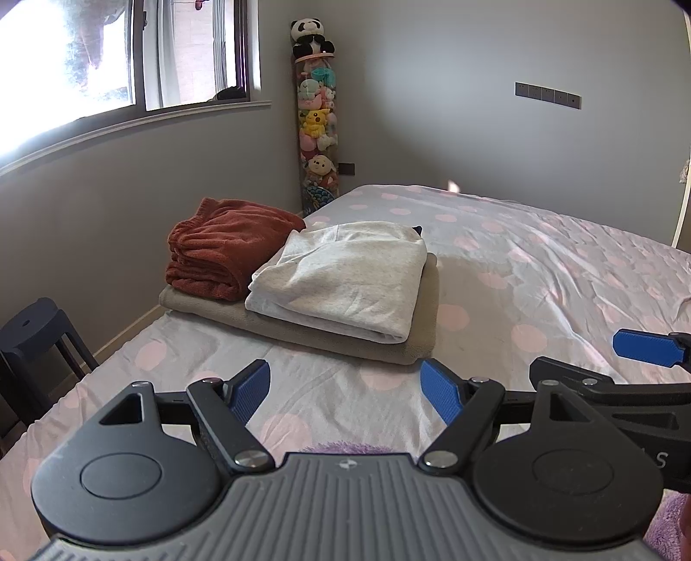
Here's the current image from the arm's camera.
Q1. Can you measure point (160, 186) to the bed @ (539, 268)?
A1. 1.44 meters.

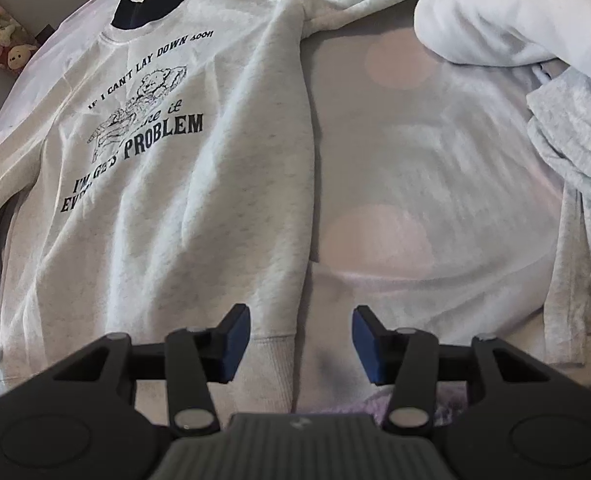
Q2. Can you measure point (427, 323) to the bed @ (407, 152)?
A2. 0.12 meters.

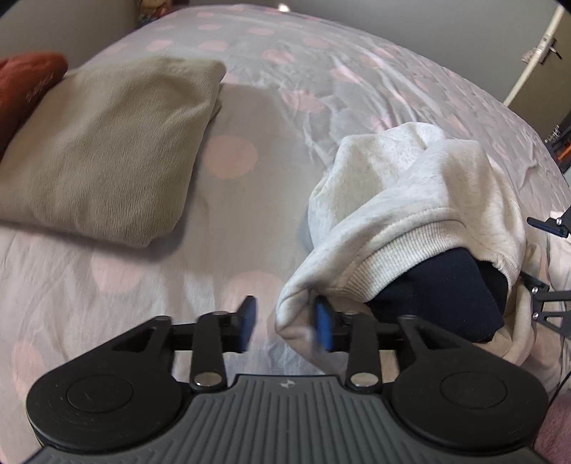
Q3. Can you measure the folded beige garment @ (104, 150) to the bed @ (321, 54)?
A3. 0.52 meters.

